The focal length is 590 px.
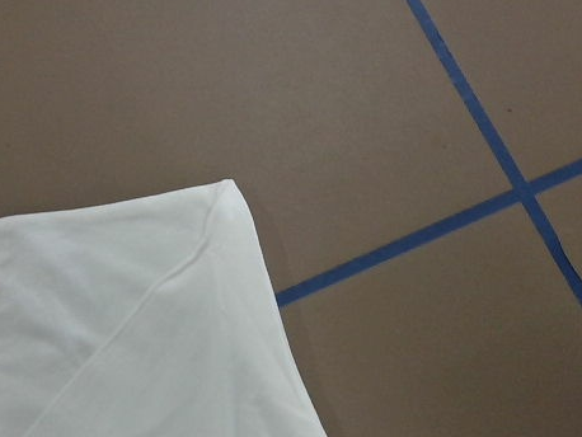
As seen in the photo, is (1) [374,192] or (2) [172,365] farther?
(1) [374,192]

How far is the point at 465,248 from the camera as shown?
1.297ft

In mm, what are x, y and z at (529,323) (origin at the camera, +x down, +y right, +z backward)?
(67, 153, -379)

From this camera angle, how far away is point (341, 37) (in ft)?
1.46

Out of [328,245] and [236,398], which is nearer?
[236,398]

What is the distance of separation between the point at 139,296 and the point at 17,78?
20.2 cm

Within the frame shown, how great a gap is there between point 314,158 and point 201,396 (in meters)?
0.18

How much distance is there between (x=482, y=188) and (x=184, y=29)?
9.95 inches

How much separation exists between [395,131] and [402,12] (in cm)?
9.9

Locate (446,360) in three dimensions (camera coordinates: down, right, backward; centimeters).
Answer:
(9.0, 9.9, -37.6)

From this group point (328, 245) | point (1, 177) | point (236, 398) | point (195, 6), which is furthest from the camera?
point (195, 6)

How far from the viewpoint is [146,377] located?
377mm

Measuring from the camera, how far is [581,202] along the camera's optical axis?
400 mm

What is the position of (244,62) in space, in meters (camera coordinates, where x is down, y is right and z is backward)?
(-0.118, -0.035, -0.444)

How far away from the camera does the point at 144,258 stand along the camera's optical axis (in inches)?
15.88

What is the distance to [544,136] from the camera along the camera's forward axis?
415 millimetres

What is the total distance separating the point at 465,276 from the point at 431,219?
0.04 metres

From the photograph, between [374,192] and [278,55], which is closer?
[374,192]

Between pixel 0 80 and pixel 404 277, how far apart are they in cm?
33.9

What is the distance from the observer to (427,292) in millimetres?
388

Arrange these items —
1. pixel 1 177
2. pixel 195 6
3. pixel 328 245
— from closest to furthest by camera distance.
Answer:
pixel 328 245, pixel 1 177, pixel 195 6

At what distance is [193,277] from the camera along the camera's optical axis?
1.300 ft

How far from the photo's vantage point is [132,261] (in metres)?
0.40
